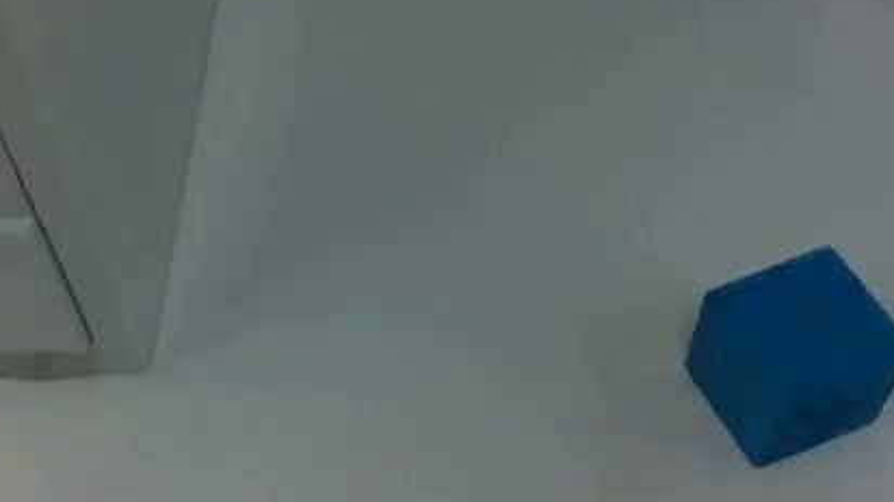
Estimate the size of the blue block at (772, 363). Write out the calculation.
Actual size ~ 6.9 cm
Edge pixels: (703, 392), (891, 315)
Apparent size = sqrt((891 - 703)**2 + (392 - 315)**2) = 203 px
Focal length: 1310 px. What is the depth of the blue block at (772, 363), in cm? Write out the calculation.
Distance from the camera = focal length * actual size / apparent size = 1310 * 6.9 / 203 = 44.5 cm
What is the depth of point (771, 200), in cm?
54.3
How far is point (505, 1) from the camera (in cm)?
62.3
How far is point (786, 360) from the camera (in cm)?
44.1
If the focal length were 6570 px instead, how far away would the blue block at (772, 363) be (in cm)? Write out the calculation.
Distance from the camera = focal length * actual size / apparent size = 6570 * 6.9 / 203 = 223.3 cm
